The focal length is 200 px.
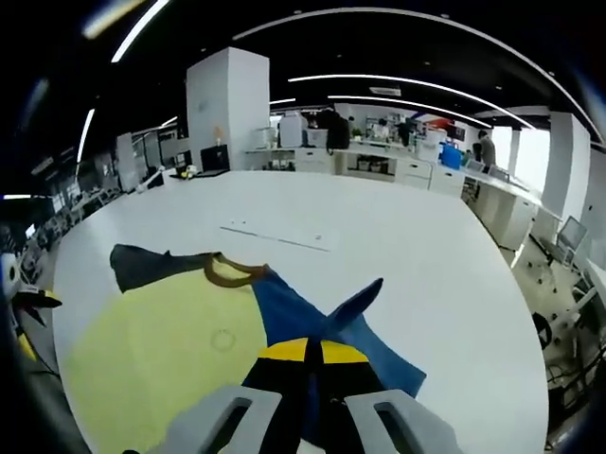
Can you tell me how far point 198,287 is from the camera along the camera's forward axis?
26.7 cm

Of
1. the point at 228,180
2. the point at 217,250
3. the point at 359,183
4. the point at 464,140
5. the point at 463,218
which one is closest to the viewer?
the point at 217,250

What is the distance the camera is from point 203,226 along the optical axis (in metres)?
0.491

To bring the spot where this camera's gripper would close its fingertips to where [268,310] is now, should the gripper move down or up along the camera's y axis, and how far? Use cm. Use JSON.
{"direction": "down", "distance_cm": 2.7}

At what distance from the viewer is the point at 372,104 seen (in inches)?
183.96

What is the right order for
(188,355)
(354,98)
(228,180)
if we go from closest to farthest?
(188,355)
(228,180)
(354,98)

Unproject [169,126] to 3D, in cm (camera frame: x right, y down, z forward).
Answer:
(-416.8, -355.5, 407.8)

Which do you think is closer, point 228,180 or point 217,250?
point 217,250

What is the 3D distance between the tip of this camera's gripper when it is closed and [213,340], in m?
0.153

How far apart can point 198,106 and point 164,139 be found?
341.5cm

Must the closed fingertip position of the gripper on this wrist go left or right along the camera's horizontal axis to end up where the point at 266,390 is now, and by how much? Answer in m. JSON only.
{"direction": "left", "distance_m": 0.027}

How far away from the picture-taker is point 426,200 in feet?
2.101

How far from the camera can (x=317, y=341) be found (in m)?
0.107

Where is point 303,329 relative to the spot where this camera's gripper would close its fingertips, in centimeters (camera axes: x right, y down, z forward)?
(-1.8, 4.1, 8.8)

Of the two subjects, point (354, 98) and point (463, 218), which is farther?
point (354, 98)

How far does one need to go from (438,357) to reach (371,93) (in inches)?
260.14

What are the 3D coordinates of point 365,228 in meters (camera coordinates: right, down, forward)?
(0.132, -0.040, 0.455)

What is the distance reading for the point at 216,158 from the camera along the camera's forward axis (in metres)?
2.375

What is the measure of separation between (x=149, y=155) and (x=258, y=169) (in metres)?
4.359

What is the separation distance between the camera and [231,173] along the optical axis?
1.057 m

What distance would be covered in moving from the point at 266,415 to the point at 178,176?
55.83 inches

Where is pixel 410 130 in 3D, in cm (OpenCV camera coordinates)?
(281.1, -320.0, 441.4)

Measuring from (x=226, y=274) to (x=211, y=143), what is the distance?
10.119ft

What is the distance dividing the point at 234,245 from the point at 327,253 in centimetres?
19.7

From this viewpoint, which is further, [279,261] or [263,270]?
[279,261]

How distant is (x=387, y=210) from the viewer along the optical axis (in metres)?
0.548

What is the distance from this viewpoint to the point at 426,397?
0.139 meters
